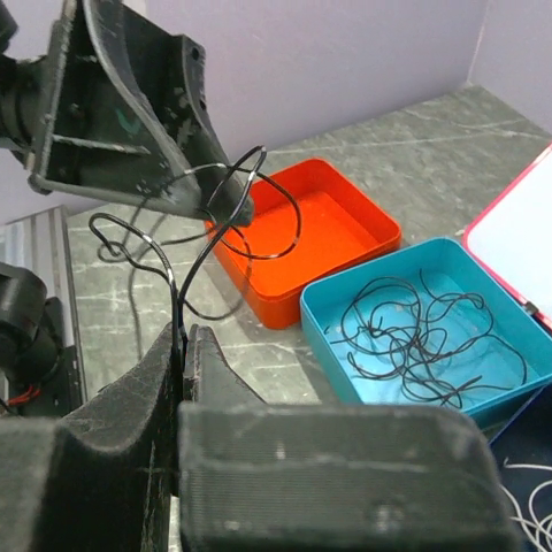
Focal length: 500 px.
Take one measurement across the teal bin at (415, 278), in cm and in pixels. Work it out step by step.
Real size: about 19.4 cm
Edges: (330, 380), (522, 309)
Size in pixels = sqrt((522 - 330)^2 + (380 - 309)^2) = 205 px
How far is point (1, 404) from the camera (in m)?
0.556
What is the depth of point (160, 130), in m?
0.222
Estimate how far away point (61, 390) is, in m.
0.556
